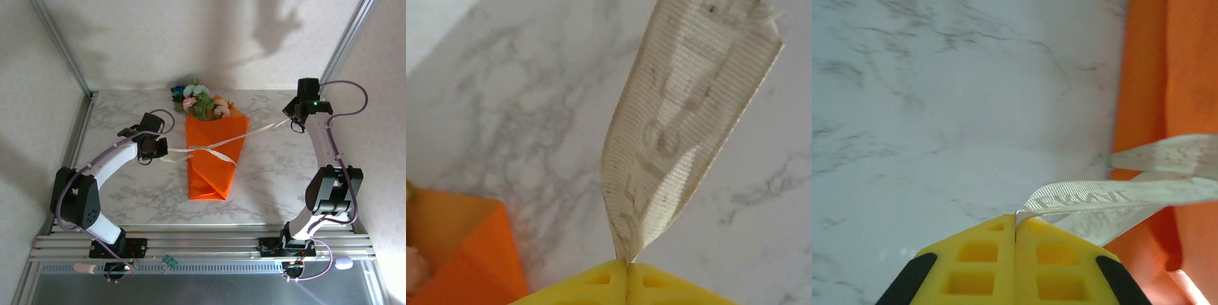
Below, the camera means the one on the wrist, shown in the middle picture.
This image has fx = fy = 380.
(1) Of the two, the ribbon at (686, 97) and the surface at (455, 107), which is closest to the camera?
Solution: I'd say the ribbon at (686, 97).
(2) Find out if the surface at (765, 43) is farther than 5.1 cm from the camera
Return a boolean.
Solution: True
